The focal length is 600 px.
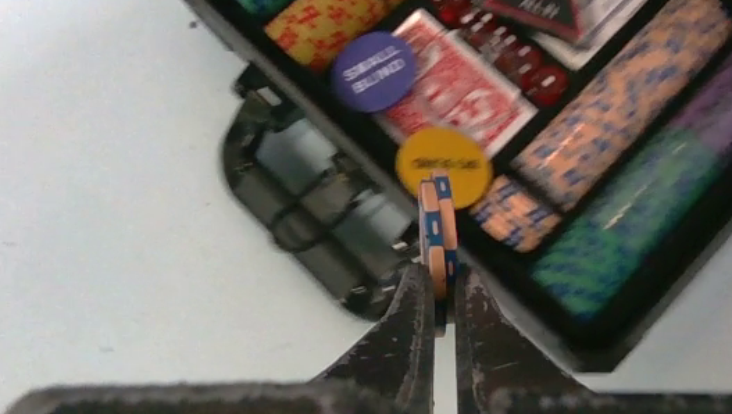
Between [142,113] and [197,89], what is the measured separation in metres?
0.035

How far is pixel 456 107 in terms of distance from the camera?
319mm

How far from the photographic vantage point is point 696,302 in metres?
0.308

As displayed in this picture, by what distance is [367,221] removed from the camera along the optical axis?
0.342 metres

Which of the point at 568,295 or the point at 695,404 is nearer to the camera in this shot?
the point at 695,404

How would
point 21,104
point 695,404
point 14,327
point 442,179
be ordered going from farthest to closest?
point 21,104 > point 14,327 > point 442,179 > point 695,404

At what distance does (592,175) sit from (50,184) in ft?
1.007

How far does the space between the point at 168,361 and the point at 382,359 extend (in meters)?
0.283

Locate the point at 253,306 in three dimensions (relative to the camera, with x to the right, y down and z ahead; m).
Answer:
(-0.060, 0.055, 0.341)

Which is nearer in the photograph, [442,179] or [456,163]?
[442,179]

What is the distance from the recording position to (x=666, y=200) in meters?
0.279

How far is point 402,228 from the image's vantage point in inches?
13.36

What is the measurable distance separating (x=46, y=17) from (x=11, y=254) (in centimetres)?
14.8

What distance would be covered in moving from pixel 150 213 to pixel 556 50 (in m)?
0.249

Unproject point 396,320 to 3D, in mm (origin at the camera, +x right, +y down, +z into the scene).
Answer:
(6, 20, 104)

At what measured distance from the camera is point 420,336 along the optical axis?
0.097 m

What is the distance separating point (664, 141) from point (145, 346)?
30.0 cm

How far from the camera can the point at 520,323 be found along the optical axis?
276mm

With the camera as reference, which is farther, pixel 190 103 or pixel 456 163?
pixel 190 103

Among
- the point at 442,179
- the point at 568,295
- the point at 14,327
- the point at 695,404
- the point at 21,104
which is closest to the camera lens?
the point at 695,404

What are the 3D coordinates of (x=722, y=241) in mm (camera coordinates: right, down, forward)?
(172, 16, 267)

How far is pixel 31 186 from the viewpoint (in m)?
0.375

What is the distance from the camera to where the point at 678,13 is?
11.82 inches
